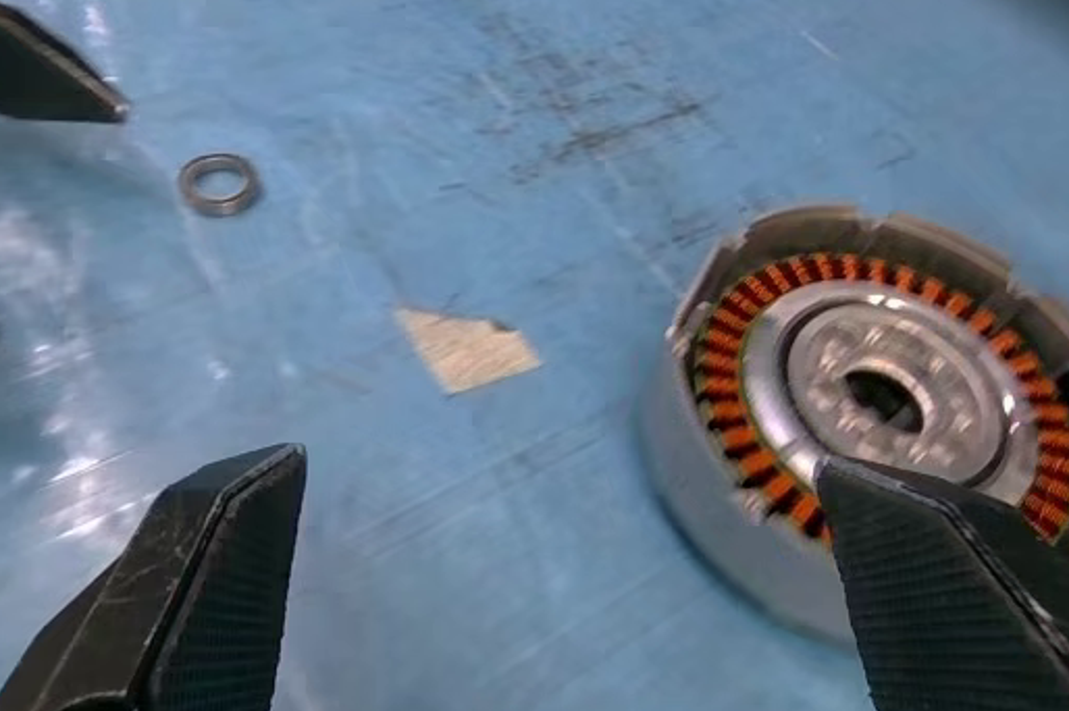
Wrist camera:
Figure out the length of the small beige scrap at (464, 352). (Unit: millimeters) approx. 29 millimeters
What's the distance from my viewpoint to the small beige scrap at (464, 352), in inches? approx. 7.8 inches
